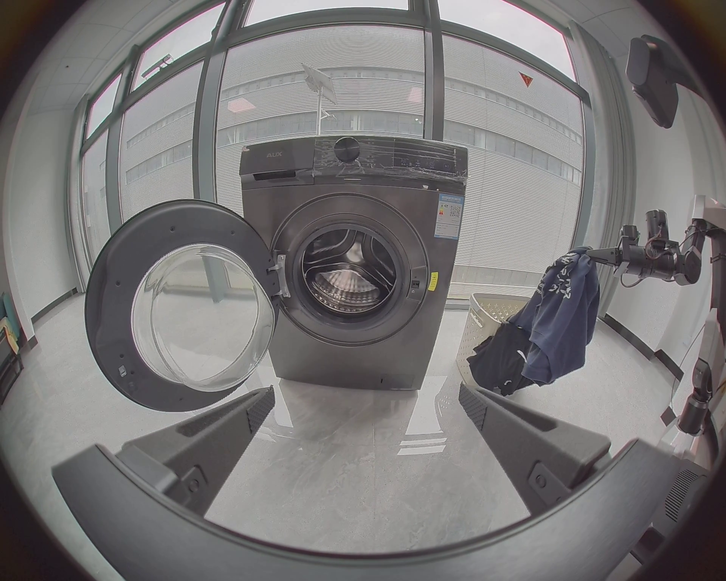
**Question:** how far between the spot at x=388, y=202 and the spot at x=330, y=322
Use cm. Roughly is fine.
**Answer:** 38 cm

**Question:** How far from the spot at x=461, y=271 is the spot at x=232, y=129? Use cm. Roughly is fine.
**Answer:** 190 cm

**Question:** What's the camera's distance to the spot at x=340, y=326? Use cm. Roughly is fine.
**Answer:** 61 cm

**Question:** Now determine: the spot at x=232, y=129 or the spot at x=330, y=322, which is farther from the camera?
**Answer:** The spot at x=232, y=129

**Question:** Depth of the spot at x=388, y=202 from the viewer? Use cm. Roughly is fine.
**Answer:** 44 cm

**Question:** The spot at x=461, y=271 is how far from the camera? Use cm. Roughly is fine.
**Answer:** 133 cm

**Question:** How far away does the spot at x=500, y=153 sit from the point where this was shot? Use cm. Roughly is fine.
**Answer:** 96 cm

